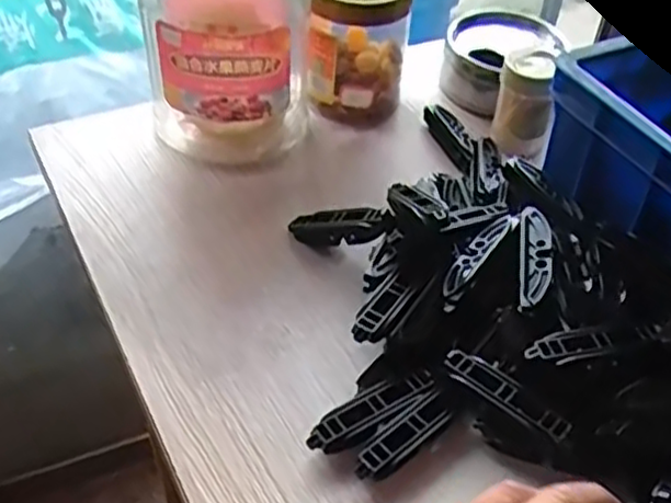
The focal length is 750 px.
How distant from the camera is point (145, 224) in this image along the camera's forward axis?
532 millimetres

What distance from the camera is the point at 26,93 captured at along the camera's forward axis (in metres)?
1.087

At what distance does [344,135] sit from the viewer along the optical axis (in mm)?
623

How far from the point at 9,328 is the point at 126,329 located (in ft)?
2.549

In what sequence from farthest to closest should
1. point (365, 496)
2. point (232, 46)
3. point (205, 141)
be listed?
1. point (205, 141)
2. point (232, 46)
3. point (365, 496)

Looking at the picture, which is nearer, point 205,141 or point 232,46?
point 232,46

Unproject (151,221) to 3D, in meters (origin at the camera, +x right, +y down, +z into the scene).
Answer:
(-0.128, -0.020, 0.536)

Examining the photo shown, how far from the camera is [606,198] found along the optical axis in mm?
457

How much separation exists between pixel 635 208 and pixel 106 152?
1.252 ft

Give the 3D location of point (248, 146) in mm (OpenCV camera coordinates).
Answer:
(-65, -79, 577)

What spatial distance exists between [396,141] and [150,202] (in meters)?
0.201

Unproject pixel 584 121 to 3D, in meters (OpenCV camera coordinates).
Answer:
(0.151, -0.079, 0.452)

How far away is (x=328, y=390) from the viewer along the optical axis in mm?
434

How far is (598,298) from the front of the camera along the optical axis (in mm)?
421

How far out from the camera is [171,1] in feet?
1.774

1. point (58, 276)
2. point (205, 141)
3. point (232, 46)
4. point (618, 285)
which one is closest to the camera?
point (618, 285)

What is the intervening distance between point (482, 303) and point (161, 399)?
0.189 metres

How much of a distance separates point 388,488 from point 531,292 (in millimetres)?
136

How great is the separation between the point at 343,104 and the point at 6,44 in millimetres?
700

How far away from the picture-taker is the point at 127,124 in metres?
0.601

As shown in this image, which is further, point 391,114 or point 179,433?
point 391,114

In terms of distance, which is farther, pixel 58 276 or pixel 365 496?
pixel 58 276

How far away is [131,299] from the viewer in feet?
1.566
